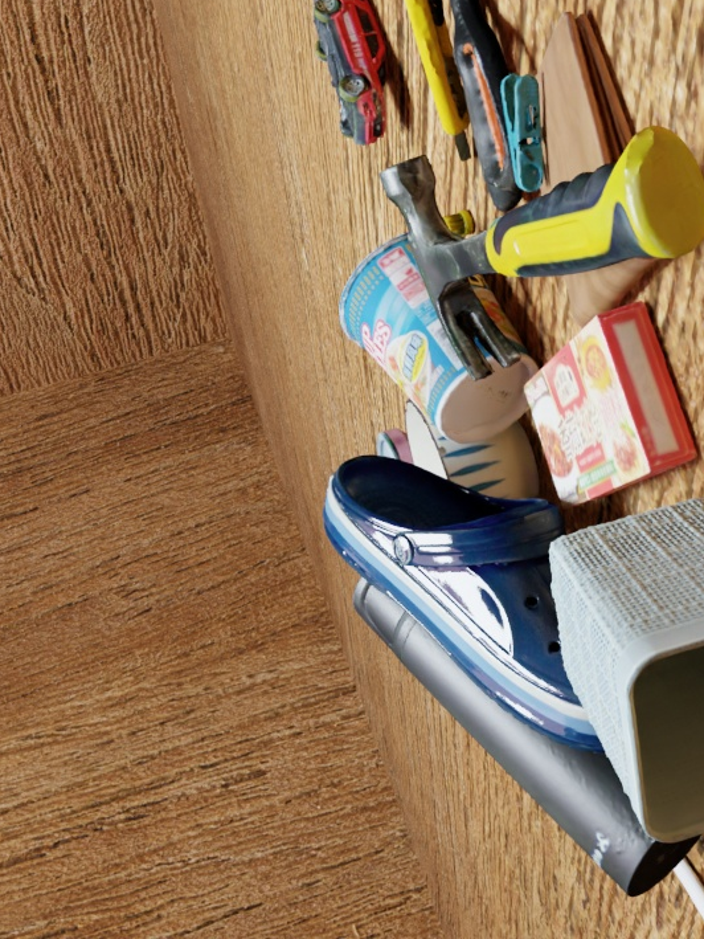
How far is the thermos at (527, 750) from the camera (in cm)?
71.0
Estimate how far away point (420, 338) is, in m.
0.70
